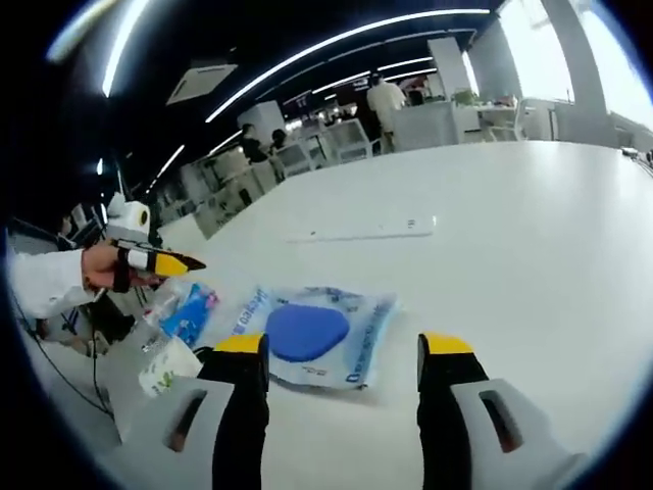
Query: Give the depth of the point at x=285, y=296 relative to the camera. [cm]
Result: 28.5 centimeters
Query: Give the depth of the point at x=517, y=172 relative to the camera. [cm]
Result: 37.0 centimeters
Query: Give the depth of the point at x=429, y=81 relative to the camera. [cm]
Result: 400.0 centimeters
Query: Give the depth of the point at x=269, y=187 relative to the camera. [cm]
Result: 351.9 centimeters
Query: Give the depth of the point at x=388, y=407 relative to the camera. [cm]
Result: 13.3 centimeters
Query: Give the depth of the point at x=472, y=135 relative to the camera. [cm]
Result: 371.1 centimeters
